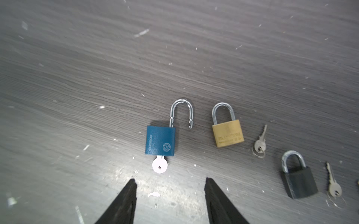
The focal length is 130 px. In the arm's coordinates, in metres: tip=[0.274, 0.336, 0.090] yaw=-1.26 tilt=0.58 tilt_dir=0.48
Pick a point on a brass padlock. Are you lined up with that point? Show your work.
Brass padlock: pixel (227, 133)
Going straight down, the gripper lands at: (176, 159)
Gap right in the image ≈ 0.066 m
Gap up in the image ≈ 0.032 m
Image right, in the arm's axes = (cos(yaw), sin(yaw)) = (cos(-1.26), sin(-1.26)) = (0.306, -0.952)
Image up, in the arm's axes = (-sin(yaw), cos(yaw)) = (0.952, 0.306)
Move = gap right * image right + gap up * image up = 0.066 * (0.306, -0.952) + 0.032 * (0.952, 0.306) = (0.051, -0.053) m
Goal = tip + move = (0.274, 0.336) + (0.051, -0.053) = (0.325, 0.283) m
Distance to move = sqrt(0.051^2 + (-0.053)^2) = 0.074 m
Lined up (within 0.02 m)? 0.074 >= 0.02, so no
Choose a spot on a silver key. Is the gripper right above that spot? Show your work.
Silver key: pixel (159, 165)
Going straight down, the gripper lands at: (176, 159)
Gap right in the image ≈ -0.021 m
Gap up in the image ≈ -0.005 m
Image right, in the arm's axes = (cos(yaw), sin(yaw)) = (cos(-1.26), sin(-1.26)) = (0.306, -0.952)
Image up, in the arm's axes = (-sin(yaw), cos(yaw)) = (0.952, 0.306)
Move = gap right * image right + gap up * image up = -0.021 * (0.306, -0.952) + (-0.005) * (0.952, 0.306) = (-0.011, 0.018) m
Goal = tip + move = (0.274, 0.336) + (-0.011, 0.018) = (0.263, 0.354) m
Distance to move = sqrt((-0.011)^2 + 0.018^2) = 0.021 m
Lined up (within 0.02 m)? 0.021 >= 0.02, so no
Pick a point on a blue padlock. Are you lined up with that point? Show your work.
Blue padlock: pixel (161, 143)
Going straight down, the gripper lands at: (176, 159)
Gap right in the image ≈ -0.018 m
Gap up in the image ≈ 0.023 m
Image right, in the arm's axes = (cos(yaw), sin(yaw)) = (cos(-1.26), sin(-1.26)) = (0.306, -0.952)
Image up, in the arm's axes = (-sin(yaw), cos(yaw)) = (0.952, 0.306)
Move = gap right * image right + gap up * image up = -0.018 * (0.306, -0.952) + 0.023 * (0.952, 0.306) = (0.016, 0.024) m
Goal = tip + move = (0.274, 0.336) + (0.016, 0.024) = (0.290, 0.360) m
Distance to move = sqrt(0.016^2 + 0.024^2) = 0.029 m
Lined up (within 0.02 m)? 0.029 >= 0.02, so no
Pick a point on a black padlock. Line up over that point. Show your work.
Black padlock: pixel (298, 182)
Going straight down, the gripper lands at: (176, 159)
Gap right in the image ≈ 0.147 m
Gap up in the image ≈ -0.021 m
Image right, in the arm's axes = (cos(yaw), sin(yaw)) = (cos(-1.26), sin(-1.26)) = (0.306, -0.952)
Image up, in the arm's axes = (-sin(yaw), cos(yaw)) = (0.952, 0.306)
Move = gap right * image right + gap up * image up = 0.147 * (0.306, -0.952) + (-0.021) * (0.952, 0.306) = (0.025, -0.146) m
Goal = tip + move = (0.274, 0.336) + (0.025, -0.146) = (0.299, 0.190) m
Distance to move = sqrt(0.025^2 + (-0.146)^2) = 0.148 m
Lined up before moving (within 0.02 m)? 0.148 >= 0.02, so no
